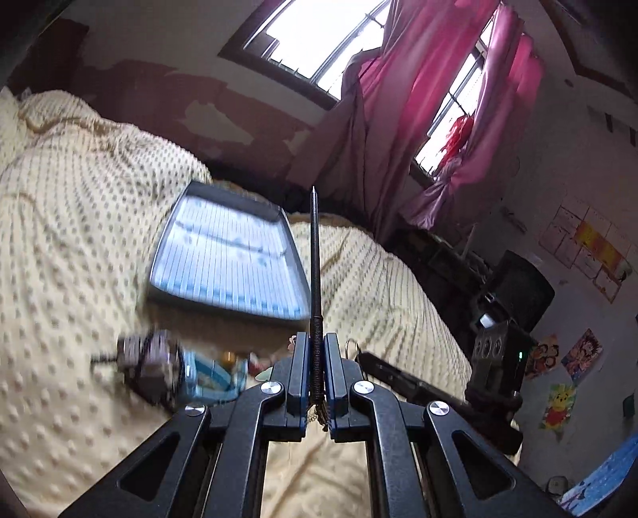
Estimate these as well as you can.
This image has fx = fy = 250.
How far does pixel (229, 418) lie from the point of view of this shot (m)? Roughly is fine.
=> ~0.06m.
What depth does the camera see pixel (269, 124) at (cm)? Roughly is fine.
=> ~101cm.
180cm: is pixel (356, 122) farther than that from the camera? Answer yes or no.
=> No.
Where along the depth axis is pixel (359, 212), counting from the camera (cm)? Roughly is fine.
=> ~132cm.
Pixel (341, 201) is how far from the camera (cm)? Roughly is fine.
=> ~130cm.
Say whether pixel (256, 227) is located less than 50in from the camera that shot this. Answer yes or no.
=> Yes.
